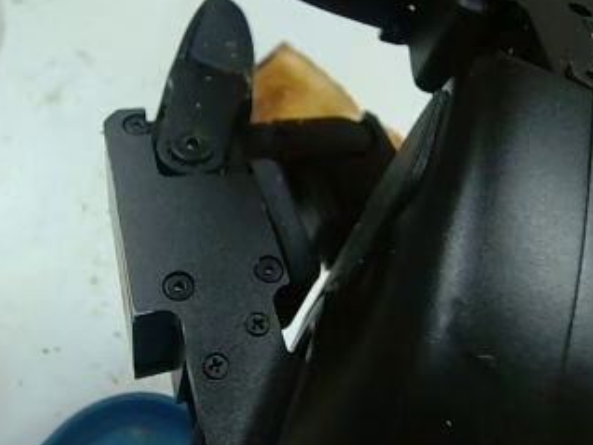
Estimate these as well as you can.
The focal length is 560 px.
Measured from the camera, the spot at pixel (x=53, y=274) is 0.230 m away.
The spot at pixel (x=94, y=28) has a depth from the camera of 0.299 m.
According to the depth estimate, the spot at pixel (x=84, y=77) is 0.282 m from the camera.
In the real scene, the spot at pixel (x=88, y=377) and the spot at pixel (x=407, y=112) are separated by 0.220 m, point to point.
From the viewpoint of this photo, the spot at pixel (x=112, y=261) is 0.239 m away.
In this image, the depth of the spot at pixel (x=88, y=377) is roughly 0.215 m.
